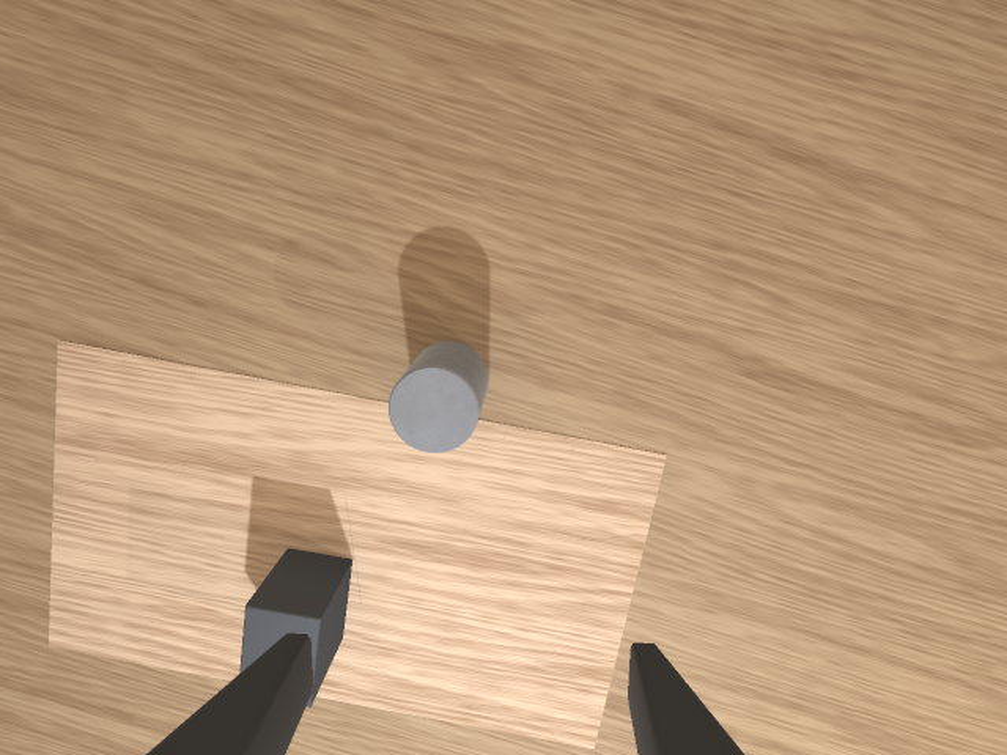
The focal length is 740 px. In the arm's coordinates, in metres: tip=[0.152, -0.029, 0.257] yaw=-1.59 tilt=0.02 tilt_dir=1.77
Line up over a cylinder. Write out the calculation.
Cylinder: pixel (439, 398)
Where the gripper would land: (523, 345)
Offset right in the picture ≈ -0.043 m
Offset up in the picture ≈ -0.016 m
Picture right, in the arm's axes = (cos(yaw), sin(yaw)) = (cos(-1.59), sin(-1.59)) = (-0.019, -1.000)
Picture up, in the arm's axes = (-sin(yaw), cos(yaw)) = (1.000, -0.019)
Move = offset right * picture right + offset up * picture up = -0.043 * (-0.019, -1.000) + (-0.016) * (1.000, -0.019) = (-0.015, 0.043) m
Target = tip + move = (0.152, -0.029) + (-0.015, 0.043) = (0.137, 0.014) m
Distance to move = sqrt((-0.015)^2 + 0.043^2) = 0.046 m
Already lined up (within 0.02 m)? 0.046 >= 0.02, so no
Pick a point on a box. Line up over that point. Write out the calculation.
Box: pixel (299, 607)
Where the gripper would land: (523, 345)
Offset right in the picture ≈ -0.129 m
Offset up in the picture ≈ -0.148 m
Picture right, in the arm's axes = (cos(yaw), sin(yaw)) = (cos(-1.59), sin(-1.59)) = (-0.019, -1.000)
Picture up, in the arm's axes = (-sin(yaw), cos(yaw)) = (1.000, -0.019)
Move = offset right * picture right + offset up * picture up = -0.129 * (-0.019, -1.000) + (-0.148) * (1.000, -0.019) = (-0.146, 0.132) m
Target = tip + move = (0.152, -0.029) + (-0.146, 0.132) = (0.006, 0.103) m
Distance to move = sqrt((-0.146)^2 + 0.132^2) = 0.197 m
Already lined up (within 0.02 m)? 0.197 >= 0.02, so no
